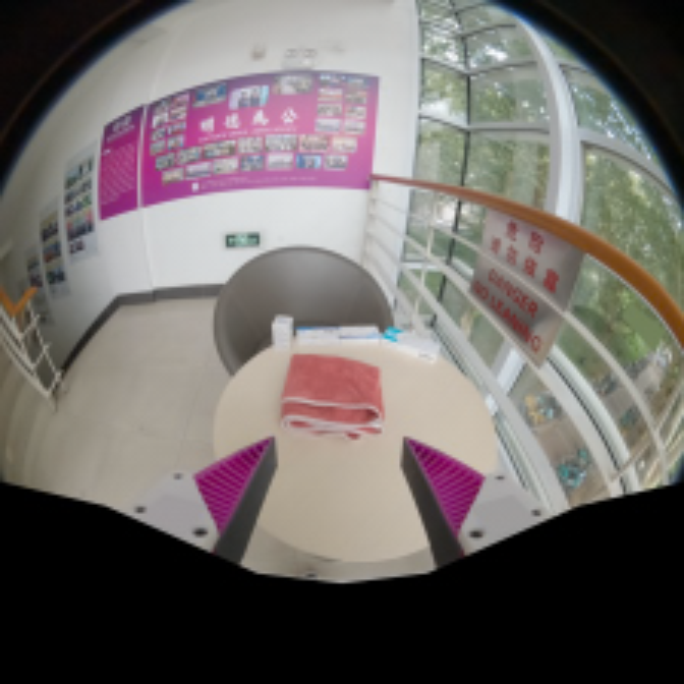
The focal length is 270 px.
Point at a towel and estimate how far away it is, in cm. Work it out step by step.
Location: (322, 395)
Edges: (285, 392), (380, 400)
Apparent size = √((380 − 285)² + (400 − 392)²) = 95 px
Real size ≈ 17.9 cm
Distance from the camera = focal length × real size / apparent size = 270 × 17.9 / 95 = 50.9 cm
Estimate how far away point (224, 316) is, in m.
1.052
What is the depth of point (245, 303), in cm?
114.7
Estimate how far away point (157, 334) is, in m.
1.912
